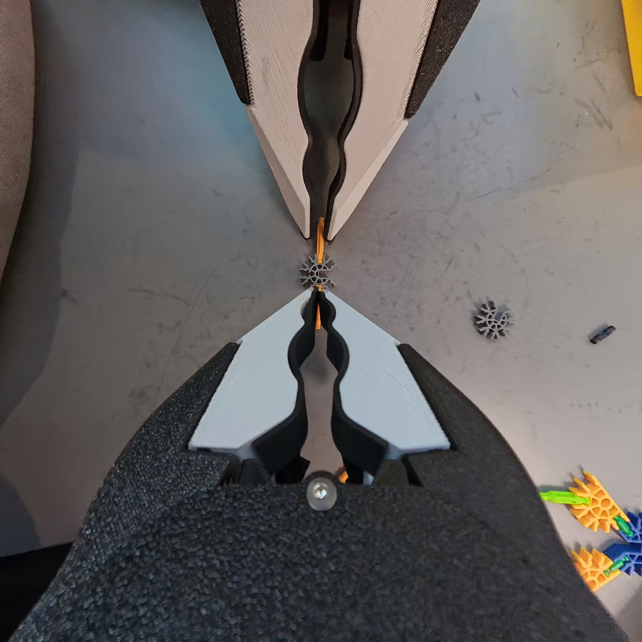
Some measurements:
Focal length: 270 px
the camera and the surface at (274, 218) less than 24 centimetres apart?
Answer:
Yes
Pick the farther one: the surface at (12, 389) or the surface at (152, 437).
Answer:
The surface at (12, 389)
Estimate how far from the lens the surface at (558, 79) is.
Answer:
15.4 centimetres
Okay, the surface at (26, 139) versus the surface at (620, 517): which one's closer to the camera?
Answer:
The surface at (26, 139)
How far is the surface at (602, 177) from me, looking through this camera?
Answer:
15.8 centimetres
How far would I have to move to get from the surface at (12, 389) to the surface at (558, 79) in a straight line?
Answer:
36.3 centimetres
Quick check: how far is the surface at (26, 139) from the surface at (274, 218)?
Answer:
12.5 centimetres
